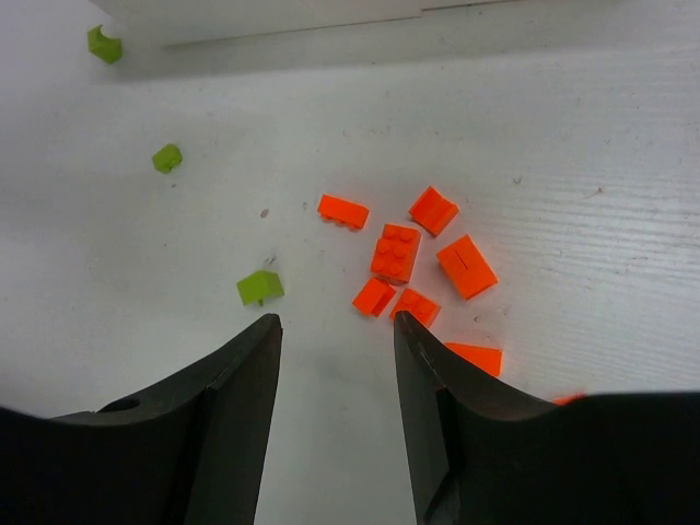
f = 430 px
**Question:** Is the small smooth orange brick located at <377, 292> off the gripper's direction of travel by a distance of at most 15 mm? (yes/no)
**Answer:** No

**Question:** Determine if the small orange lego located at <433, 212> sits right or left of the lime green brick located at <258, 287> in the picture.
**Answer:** Right

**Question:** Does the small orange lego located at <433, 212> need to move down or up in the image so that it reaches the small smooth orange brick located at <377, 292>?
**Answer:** Down

